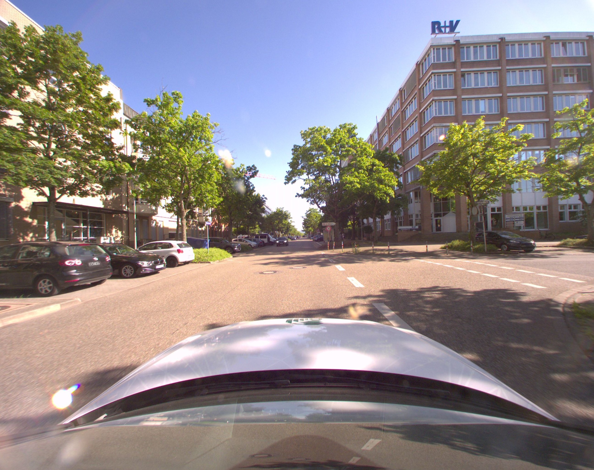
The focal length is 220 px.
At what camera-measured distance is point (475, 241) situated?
646 inches

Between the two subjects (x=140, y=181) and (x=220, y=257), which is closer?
(x=140, y=181)

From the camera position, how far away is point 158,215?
91.8 feet

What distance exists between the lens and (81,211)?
59.8ft

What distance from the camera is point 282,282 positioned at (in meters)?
7.19

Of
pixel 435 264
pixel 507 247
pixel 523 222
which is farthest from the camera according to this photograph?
pixel 523 222

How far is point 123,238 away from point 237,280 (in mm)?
21722

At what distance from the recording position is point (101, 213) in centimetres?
1992

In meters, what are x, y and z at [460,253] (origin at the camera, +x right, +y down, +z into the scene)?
(10.52, 1.28, 14.65)

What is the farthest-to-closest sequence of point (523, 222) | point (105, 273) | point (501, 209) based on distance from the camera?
point (501, 209) → point (523, 222) → point (105, 273)

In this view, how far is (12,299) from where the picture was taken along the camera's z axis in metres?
5.78

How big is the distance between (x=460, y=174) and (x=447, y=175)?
130 cm

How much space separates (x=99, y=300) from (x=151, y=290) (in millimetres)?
1219

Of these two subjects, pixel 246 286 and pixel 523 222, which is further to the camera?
pixel 523 222

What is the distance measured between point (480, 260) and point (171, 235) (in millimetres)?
31432

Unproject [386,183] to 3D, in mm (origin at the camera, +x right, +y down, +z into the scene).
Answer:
(8029, -4661, 20819)

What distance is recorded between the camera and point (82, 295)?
6568 mm

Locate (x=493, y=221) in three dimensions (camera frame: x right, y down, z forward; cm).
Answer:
(2534, -163, 2922)

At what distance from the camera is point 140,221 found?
25008 mm

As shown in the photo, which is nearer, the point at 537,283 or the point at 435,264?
the point at 537,283

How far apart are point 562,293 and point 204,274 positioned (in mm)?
11172

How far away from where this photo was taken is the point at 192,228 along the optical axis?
36733mm

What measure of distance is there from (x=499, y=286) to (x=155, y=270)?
481 inches
